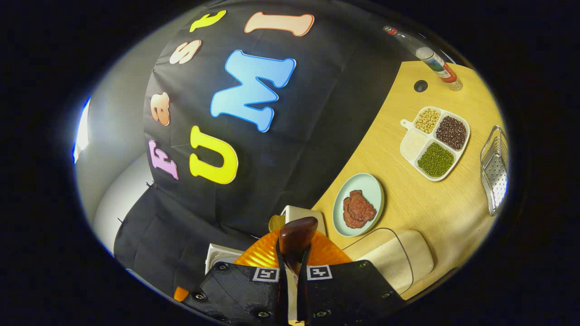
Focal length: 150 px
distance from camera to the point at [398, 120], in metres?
Approximately 0.302 m
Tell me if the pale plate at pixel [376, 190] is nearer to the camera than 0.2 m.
No
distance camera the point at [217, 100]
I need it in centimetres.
Approximately 47.9 cm
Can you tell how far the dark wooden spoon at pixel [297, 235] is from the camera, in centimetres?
Approximately 8.9 cm
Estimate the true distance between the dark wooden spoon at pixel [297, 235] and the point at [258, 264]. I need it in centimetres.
Approximately 3.5 cm
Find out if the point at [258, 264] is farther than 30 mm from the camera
Yes
